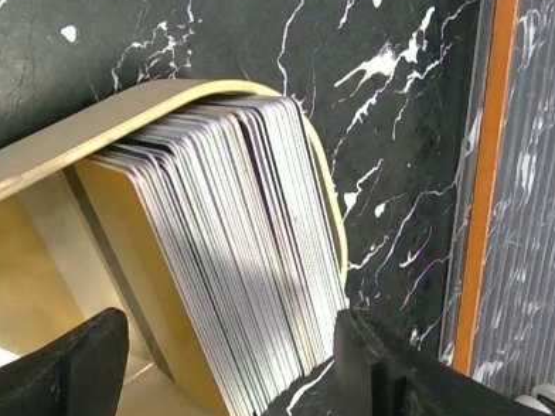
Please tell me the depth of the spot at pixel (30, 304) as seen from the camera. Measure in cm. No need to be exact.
17 cm
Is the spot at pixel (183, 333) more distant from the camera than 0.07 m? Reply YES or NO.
YES
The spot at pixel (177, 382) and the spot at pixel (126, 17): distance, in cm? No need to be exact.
12 cm
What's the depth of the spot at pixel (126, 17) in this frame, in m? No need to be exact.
0.17 m
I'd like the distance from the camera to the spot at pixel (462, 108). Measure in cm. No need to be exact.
28 cm
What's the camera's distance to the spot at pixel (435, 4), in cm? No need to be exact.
25 cm
